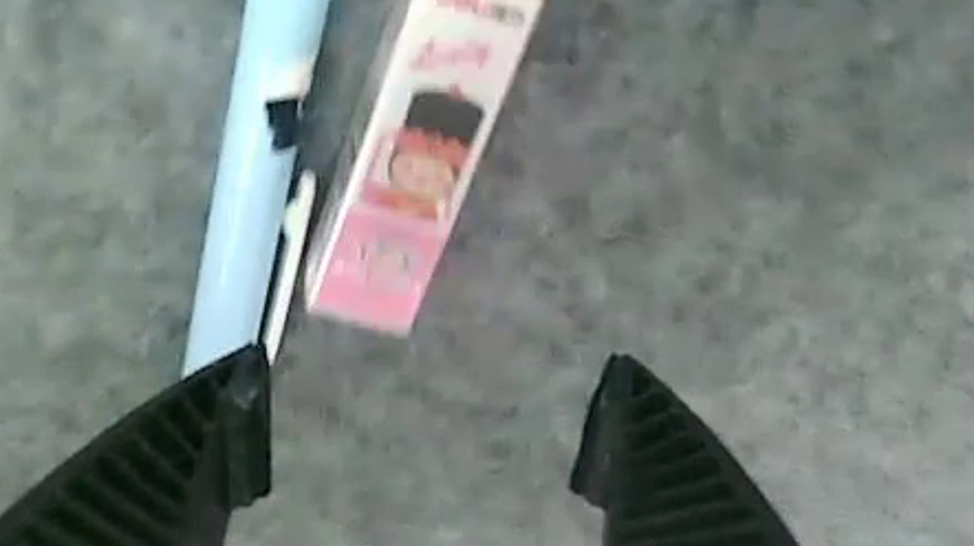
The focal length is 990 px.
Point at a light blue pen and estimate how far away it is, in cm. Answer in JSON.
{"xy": [296, 27], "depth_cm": 13.3}
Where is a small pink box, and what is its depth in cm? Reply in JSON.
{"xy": [426, 148], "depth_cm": 13.4}
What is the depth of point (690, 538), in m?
0.10
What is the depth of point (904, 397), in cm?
16.8
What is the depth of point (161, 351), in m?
0.17
